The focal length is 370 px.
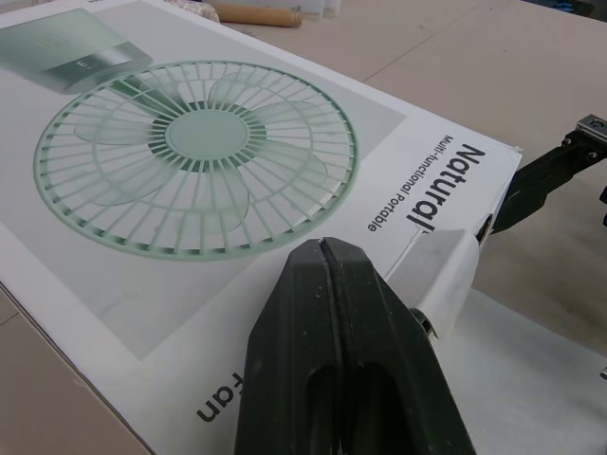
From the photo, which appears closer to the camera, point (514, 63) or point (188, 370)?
point (188, 370)

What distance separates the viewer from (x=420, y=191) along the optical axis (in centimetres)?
12.6

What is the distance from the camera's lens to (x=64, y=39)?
17.1 centimetres

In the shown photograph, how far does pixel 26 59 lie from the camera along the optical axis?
15.7 cm

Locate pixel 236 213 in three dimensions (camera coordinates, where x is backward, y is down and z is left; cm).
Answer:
(-11.0, -0.3, 2.0)

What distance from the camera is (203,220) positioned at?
0.107 meters

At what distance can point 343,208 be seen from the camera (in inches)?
4.60

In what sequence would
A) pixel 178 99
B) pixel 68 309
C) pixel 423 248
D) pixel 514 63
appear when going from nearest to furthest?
pixel 68 309 < pixel 423 248 < pixel 178 99 < pixel 514 63

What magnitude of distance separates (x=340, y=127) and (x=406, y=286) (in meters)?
0.072

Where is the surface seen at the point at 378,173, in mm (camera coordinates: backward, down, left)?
(-129, -18, -26)

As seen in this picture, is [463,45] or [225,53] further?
[463,45]

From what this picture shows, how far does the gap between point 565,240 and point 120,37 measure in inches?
10.79

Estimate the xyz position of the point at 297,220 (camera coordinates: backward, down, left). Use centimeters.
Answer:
(-11.1, -0.1, 0.2)

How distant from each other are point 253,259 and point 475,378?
12.8 cm

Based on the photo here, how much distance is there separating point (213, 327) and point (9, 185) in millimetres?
78

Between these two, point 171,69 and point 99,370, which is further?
point 171,69

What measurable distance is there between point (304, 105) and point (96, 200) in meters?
0.086

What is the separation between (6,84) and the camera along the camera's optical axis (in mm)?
143

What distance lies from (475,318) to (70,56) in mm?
226

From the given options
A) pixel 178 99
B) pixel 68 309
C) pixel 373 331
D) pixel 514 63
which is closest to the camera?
pixel 373 331

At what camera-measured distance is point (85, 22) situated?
0.186m

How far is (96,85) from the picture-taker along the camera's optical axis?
0.147 m

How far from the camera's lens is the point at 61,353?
0.263 ft
